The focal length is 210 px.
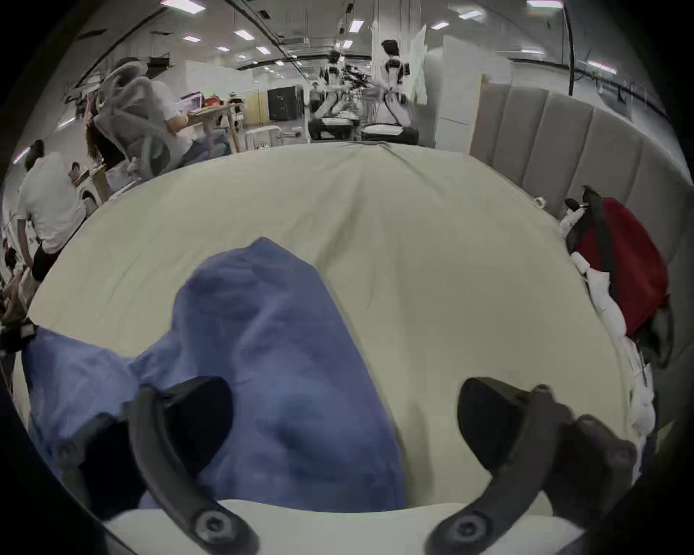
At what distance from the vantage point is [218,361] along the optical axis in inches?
4.82

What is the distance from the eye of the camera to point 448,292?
0.18 meters

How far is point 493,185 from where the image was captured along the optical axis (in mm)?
404

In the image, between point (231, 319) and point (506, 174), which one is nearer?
point (231, 319)

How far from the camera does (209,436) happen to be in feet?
0.26

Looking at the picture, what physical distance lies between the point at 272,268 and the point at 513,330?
0.23 meters

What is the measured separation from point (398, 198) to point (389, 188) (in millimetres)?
43

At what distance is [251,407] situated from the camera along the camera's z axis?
0.355 feet

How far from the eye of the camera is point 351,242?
0.23m

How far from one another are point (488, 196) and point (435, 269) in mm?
308

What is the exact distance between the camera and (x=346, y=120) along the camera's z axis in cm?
261.8

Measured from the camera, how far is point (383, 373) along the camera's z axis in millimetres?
132

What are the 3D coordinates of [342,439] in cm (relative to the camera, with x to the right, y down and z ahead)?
(-0.3, 9.2, 9.4)

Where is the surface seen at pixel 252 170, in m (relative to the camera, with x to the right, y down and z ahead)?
(-0.232, -0.262, 0.424)

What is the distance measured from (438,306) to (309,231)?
6.54 inches

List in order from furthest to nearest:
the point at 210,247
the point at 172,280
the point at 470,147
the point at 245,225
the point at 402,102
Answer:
1. the point at 402,102
2. the point at 470,147
3. the point at 245,225
4. the point at 210,247
5. the point at 172,280

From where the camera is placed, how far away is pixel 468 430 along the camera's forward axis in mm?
91

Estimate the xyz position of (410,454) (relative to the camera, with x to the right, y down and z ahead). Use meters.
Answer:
(0.039, 0.110, 0.093)

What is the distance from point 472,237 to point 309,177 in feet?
1.01

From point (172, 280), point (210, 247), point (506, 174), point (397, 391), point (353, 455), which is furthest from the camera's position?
point (506, 174)

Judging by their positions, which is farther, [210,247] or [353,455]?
[210,247]

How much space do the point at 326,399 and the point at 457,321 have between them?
0.406ft

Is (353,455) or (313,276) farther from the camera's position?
(313,276)
